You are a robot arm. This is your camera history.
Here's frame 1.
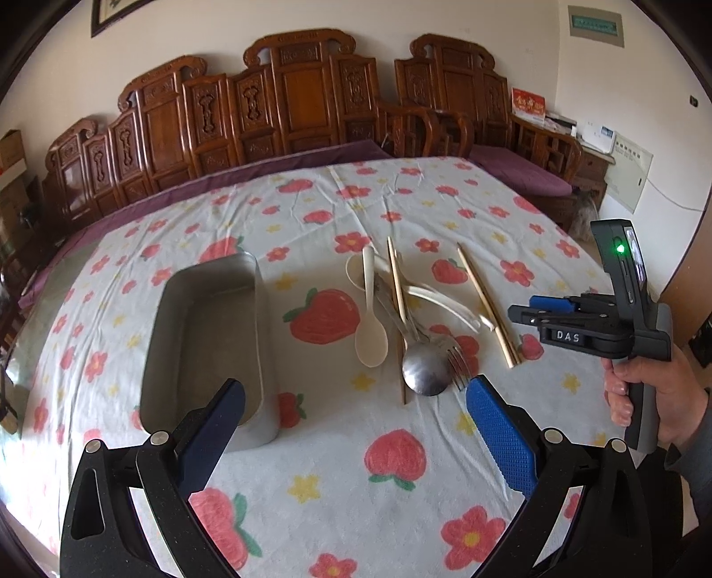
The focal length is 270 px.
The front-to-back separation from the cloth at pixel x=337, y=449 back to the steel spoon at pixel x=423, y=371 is 0.033 m.
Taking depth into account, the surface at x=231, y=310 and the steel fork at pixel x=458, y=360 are 0.261 m apart.
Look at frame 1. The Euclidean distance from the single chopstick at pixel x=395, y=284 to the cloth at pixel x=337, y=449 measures 0.182 m.
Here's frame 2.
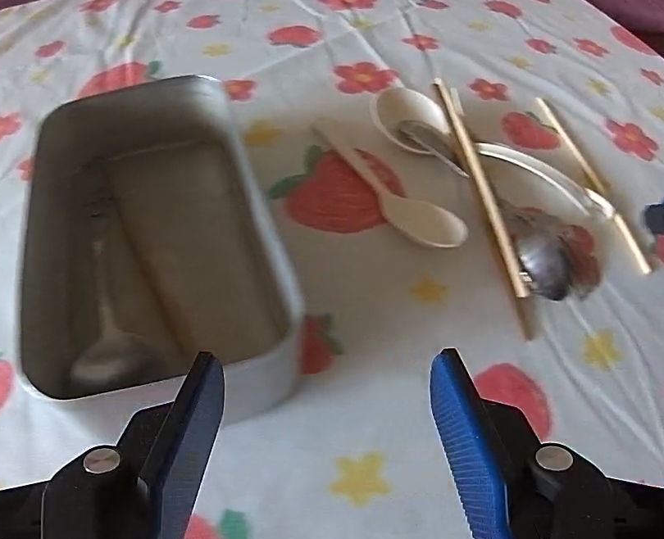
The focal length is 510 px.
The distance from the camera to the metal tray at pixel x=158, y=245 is 0.280 m.
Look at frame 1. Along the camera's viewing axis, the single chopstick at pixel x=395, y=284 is 0.301 m out.
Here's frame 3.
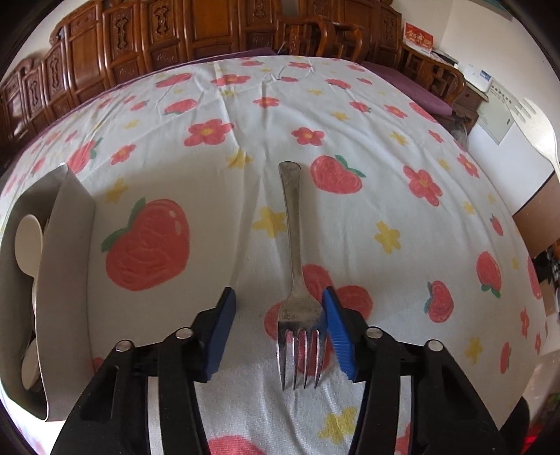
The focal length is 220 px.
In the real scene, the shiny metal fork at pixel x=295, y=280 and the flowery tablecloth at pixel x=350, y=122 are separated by 0.217 m, point to point.
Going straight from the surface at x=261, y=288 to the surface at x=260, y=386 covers 0.061 m.
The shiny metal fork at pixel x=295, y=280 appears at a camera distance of 0.134 m.
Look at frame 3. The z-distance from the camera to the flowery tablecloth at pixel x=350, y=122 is 0.236 m.
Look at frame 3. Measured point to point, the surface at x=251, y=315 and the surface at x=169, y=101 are 0.329 m apart.
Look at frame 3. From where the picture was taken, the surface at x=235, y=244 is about 0.145 m away.
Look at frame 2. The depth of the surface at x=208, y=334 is 0.248 m.
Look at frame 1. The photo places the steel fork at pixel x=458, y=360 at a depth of 0.240 m.
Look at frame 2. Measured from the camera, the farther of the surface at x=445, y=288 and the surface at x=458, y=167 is the surface at x=458, y=167.
